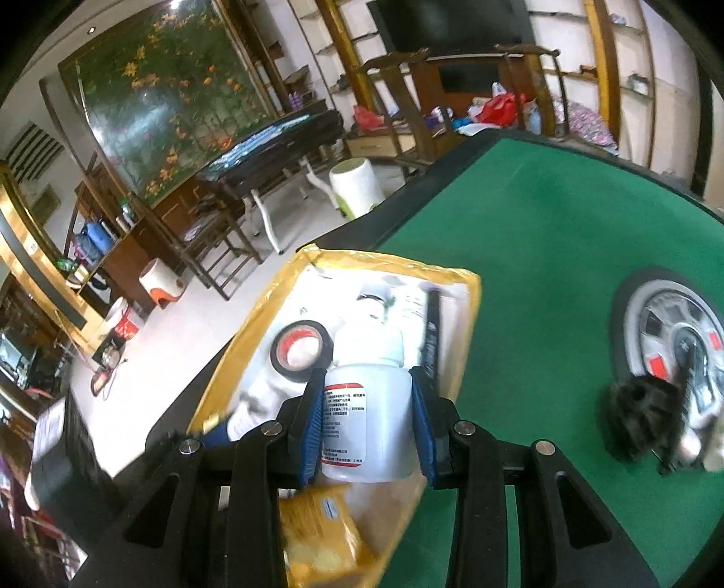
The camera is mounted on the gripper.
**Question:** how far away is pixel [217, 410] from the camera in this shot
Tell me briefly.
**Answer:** I'd say 0.201m.

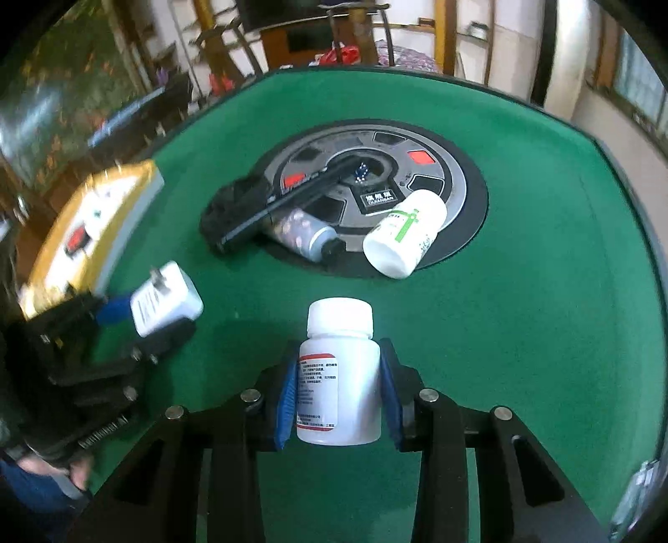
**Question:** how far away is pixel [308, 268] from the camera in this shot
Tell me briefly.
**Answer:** I'd say 0.178m.

